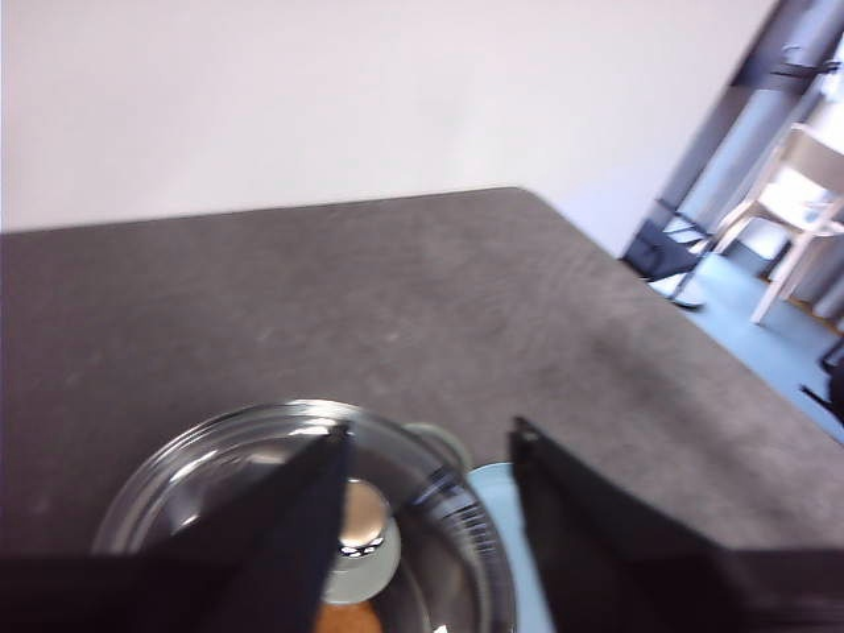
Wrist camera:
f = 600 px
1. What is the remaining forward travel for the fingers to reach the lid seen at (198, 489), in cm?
20.3cm
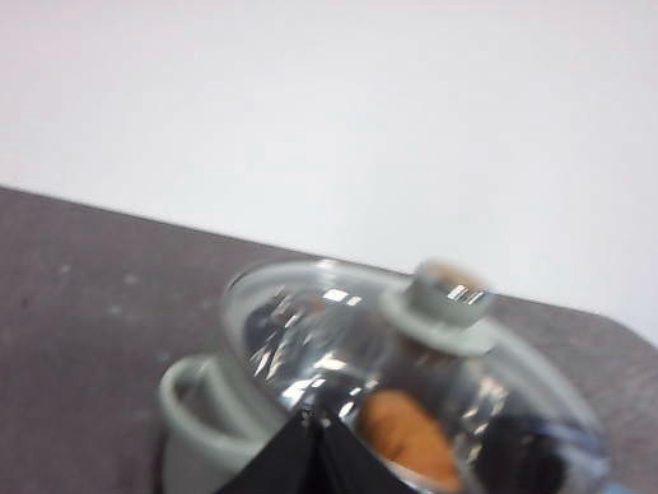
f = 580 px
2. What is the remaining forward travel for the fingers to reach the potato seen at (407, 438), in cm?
16.9cm
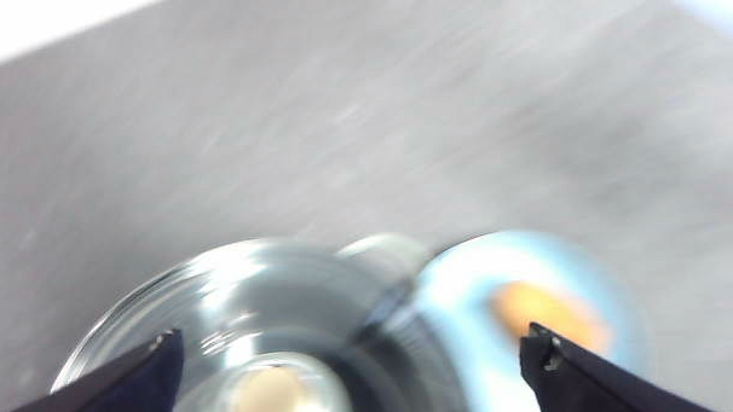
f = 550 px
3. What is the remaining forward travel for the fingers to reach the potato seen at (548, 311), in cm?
30.3cm
